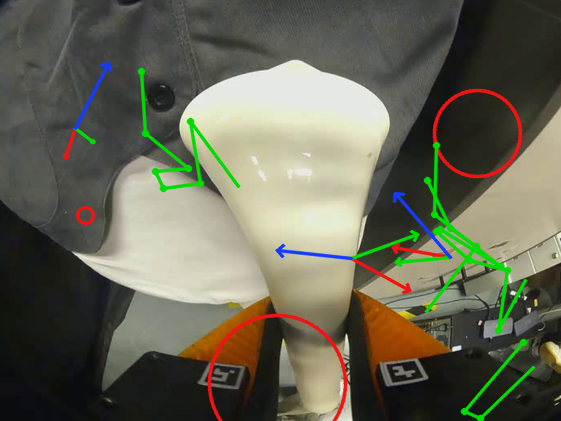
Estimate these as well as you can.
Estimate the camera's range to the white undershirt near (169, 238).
236 millimeters
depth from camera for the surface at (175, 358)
73 millimeters
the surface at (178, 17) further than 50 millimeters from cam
yep
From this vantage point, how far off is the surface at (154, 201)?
201 millimeters
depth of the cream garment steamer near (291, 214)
114 millimeters
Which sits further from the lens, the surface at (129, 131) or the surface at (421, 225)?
the surface at (421, 225)
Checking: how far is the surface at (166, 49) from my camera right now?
104 millimeters
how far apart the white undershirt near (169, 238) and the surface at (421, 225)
243 millimeters
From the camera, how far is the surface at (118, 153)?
157 millimeters
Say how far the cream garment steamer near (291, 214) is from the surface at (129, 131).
122 millimeters
